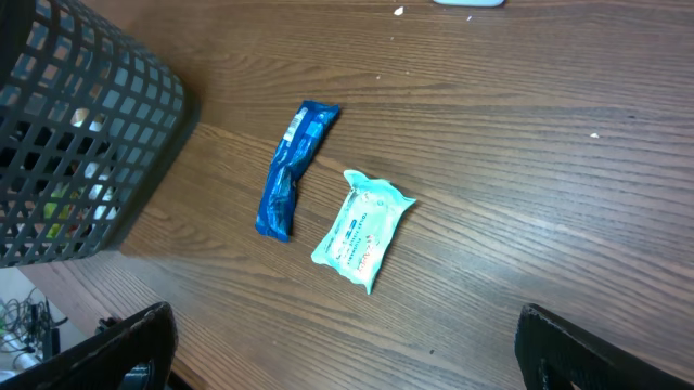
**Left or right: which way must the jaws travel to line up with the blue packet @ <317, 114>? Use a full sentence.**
To bring the tool in line with the blue packet @ <317, 114>, nudge it left.

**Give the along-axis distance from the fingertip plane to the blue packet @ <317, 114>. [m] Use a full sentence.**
Only counting the approach direction, the blue packet @ <317, 114> is forward of the fingertip plane by 0.375 m.

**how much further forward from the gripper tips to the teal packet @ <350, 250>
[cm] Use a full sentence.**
The approach-axis offset between the TCP and the teal packet @ <350, 250> is 26.0 cm.

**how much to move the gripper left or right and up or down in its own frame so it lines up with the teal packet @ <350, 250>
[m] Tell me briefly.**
Move 0.006 m right and 0.151 m down.

